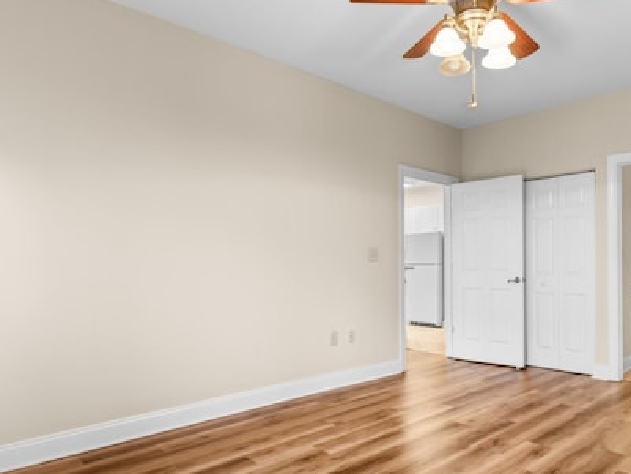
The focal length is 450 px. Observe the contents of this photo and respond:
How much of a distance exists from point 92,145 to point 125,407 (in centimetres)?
162

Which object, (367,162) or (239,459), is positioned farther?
(367,162)

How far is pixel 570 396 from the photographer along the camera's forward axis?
3342 millimetres

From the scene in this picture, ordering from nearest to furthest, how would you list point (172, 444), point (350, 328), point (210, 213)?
point (172, 444) < point (210, 213) < point (350, 328)

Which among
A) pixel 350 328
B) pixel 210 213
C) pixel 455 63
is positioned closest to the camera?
pixel 455 63

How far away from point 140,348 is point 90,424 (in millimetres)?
497

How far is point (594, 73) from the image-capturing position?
3.55 metres

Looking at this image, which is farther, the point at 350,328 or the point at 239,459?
the point at 350,328

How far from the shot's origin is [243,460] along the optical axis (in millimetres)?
2546

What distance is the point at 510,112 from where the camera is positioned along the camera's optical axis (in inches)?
181

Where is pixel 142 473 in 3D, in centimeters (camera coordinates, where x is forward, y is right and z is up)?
(248, -90, -126)

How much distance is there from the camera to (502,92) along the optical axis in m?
4.06

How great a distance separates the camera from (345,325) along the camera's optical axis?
13.4 feet

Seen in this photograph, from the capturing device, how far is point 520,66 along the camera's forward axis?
3.54m

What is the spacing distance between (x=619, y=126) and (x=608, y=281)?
145cm

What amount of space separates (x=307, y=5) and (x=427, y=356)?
12.8 ft

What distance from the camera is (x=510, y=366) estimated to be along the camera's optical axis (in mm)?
4409

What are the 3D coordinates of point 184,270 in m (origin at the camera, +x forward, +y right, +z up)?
(3.28, -0.87, -0.24)

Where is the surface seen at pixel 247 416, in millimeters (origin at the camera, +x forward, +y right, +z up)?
(3299, -471, -1309)

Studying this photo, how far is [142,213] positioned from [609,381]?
4109mm

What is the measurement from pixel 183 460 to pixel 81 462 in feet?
1.84

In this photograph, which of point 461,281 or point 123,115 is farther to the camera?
point 461,281

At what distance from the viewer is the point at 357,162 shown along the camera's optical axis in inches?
169
